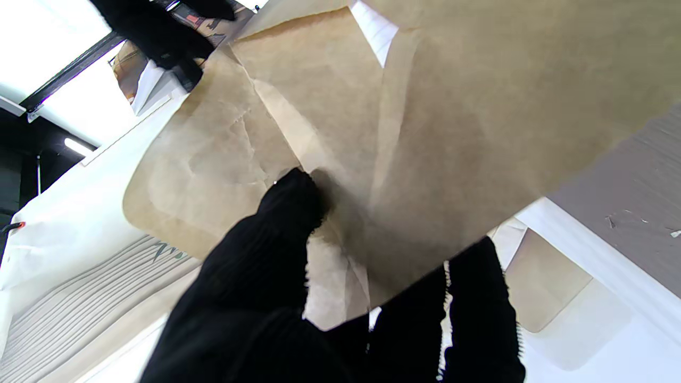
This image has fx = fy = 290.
- camera range to point x=526, y=367: 34.2 cm
- camera-to-point x=648, y=316 distance: 33.6 cm
- point x=109, y=339 depth from viewpoint: 55.8 cm
- spatial distance point x=86, y=55 to point x=641, y=194: 311.2 cm
- point x=471, y=128 distance from lens: 9.8 cm
- nearest pick (point x=86, y=55, point x=189, y=180): point x=189, y=180
